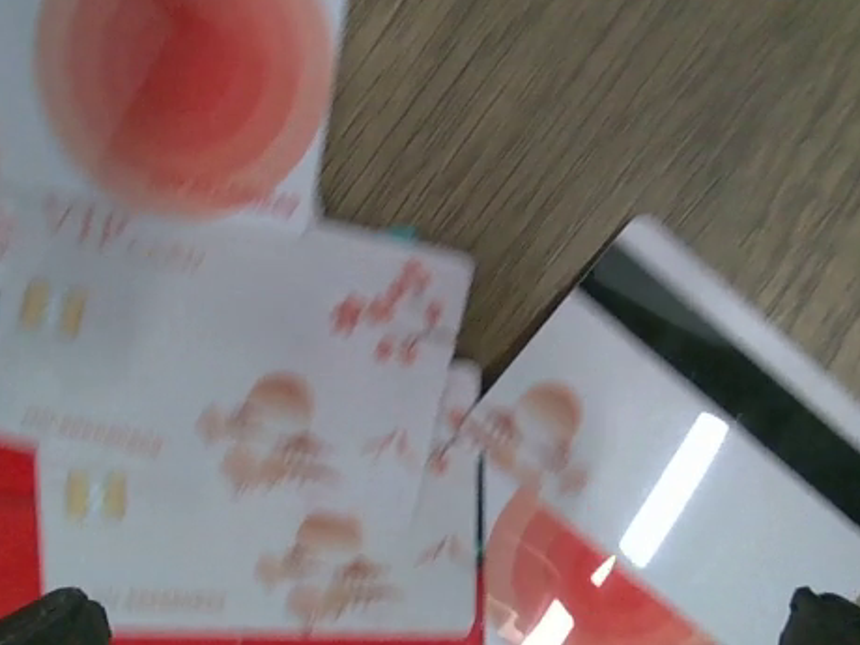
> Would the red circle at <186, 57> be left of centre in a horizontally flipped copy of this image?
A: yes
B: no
B
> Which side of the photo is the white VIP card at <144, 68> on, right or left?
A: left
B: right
A
